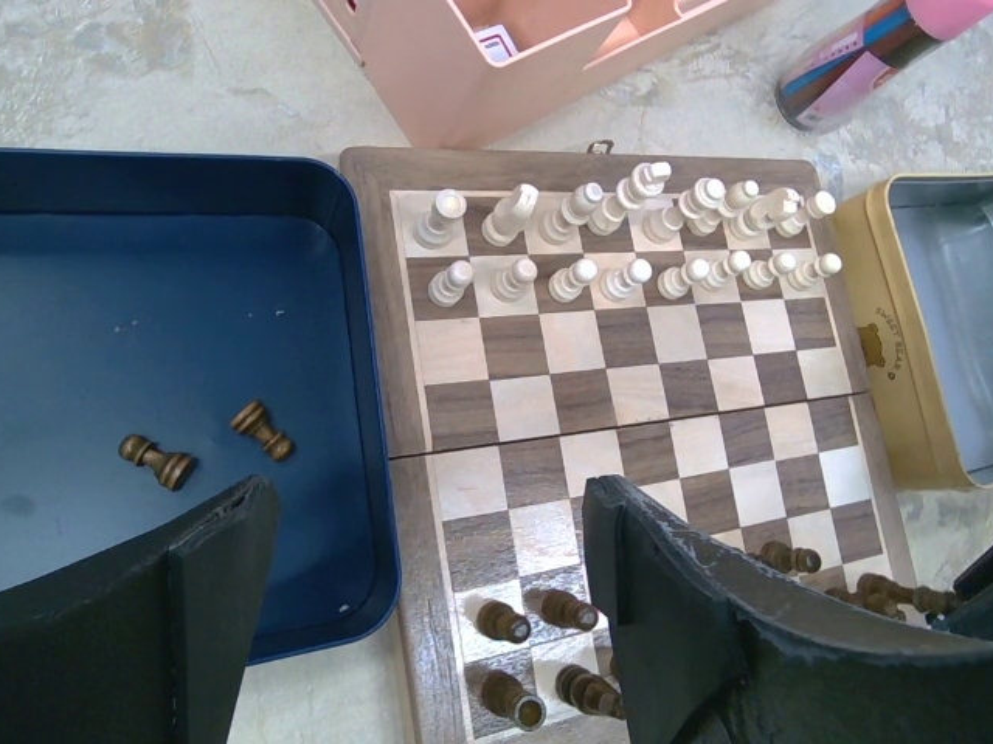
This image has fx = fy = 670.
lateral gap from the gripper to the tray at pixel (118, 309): Left: 141 mm.
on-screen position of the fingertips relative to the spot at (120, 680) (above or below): Above.
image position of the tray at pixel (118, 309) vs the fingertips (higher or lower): Higher.
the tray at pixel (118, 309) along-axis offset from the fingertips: 127 mm.
